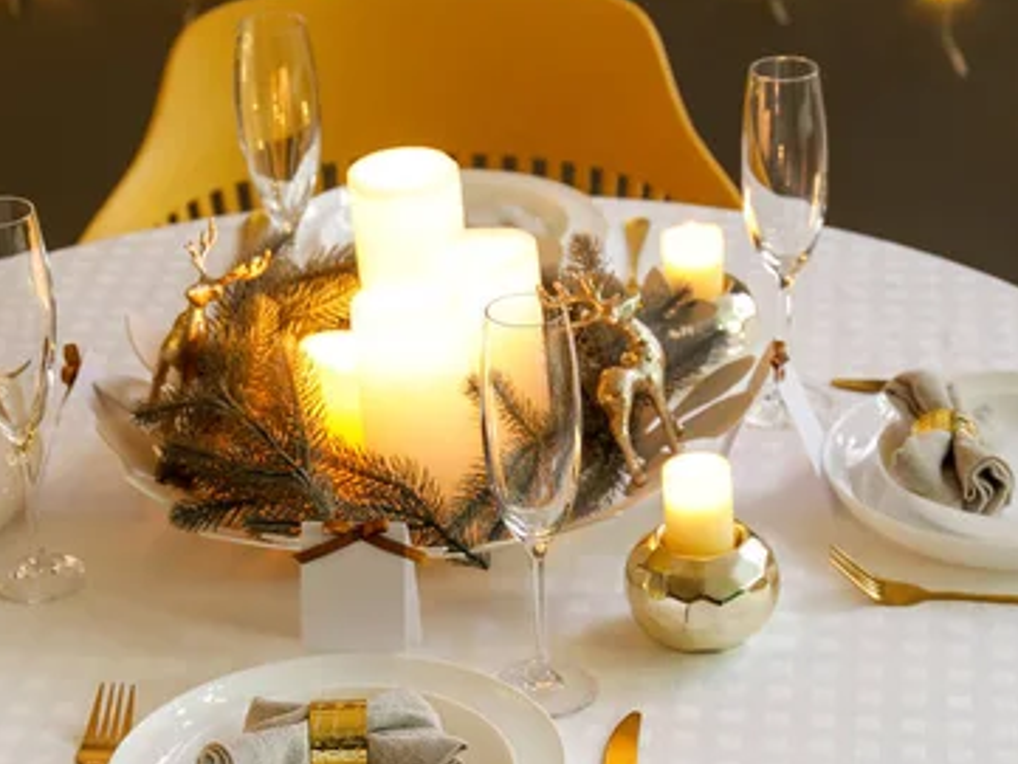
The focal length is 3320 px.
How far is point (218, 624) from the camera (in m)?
2.143
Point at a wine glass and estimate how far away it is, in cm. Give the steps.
Pixel: (534, 463)
Edge pixels: (523, 294), (551, 711)
Apparent span = sqrt((551 - 523)^2 + (711 - 294)^2) = 418 px
Physical span: about 23.8 cm
Depth = focal length * physical span / apparent span = 3320 * 23.8 / 418 = 189.0 cm
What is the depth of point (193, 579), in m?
2.200
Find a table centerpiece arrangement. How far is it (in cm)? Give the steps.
Pixel: (404, 370)
Edge pixels: (105, 404), (737, 336)
Apparent span = sqrt((737 - 105)^2 + (404 - 336)^2) = 636 px
Physical span: about 41.4 cm
Depth = focal length * physical span / apparent span = 3320 * 41.4 / 636 = 216.1 cm
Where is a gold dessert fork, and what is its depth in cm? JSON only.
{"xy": [926, 596], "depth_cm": 211.2}
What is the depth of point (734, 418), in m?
2.255
